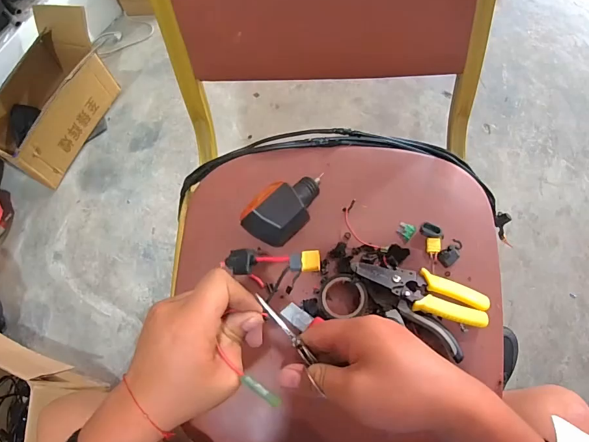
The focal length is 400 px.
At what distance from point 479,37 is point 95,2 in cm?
136.9

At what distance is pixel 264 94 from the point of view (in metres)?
1.09

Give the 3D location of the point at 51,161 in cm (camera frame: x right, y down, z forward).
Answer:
(-69.2, -18.1, 98.9)

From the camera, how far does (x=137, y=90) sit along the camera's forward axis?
3.730 ft

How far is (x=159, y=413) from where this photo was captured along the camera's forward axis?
0.810ft

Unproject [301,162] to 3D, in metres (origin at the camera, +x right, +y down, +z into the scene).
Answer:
(0.009, -0.073, 0.499)

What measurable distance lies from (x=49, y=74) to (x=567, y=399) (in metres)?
1.53

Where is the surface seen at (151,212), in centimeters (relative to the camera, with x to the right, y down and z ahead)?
(-36.6, -2.3, 98.2)

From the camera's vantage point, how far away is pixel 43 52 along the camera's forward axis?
1016 millimetres

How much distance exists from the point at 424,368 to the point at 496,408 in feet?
0.20

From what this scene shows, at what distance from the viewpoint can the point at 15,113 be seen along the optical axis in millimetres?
1068

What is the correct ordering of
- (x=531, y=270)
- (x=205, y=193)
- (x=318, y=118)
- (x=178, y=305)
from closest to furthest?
1. (x=178, y=305)
2. (x=205, y=193)
3. (x=531, y=270)
4. (x=318, y=118)

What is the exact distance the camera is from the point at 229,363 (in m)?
0.26

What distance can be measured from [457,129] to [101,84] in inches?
39.39

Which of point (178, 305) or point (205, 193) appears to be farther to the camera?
point (205, 193)

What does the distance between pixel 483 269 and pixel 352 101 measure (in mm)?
732

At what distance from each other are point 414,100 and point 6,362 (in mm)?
1172

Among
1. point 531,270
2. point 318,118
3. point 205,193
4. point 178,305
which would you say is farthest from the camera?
point 318,118

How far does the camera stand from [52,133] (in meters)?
0.95

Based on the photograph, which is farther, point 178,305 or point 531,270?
point 531,270

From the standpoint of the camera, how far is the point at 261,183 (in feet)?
1.61

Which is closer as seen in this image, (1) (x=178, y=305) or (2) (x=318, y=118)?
(1) (x=178, y=305)

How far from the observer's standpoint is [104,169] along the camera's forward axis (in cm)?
104.6
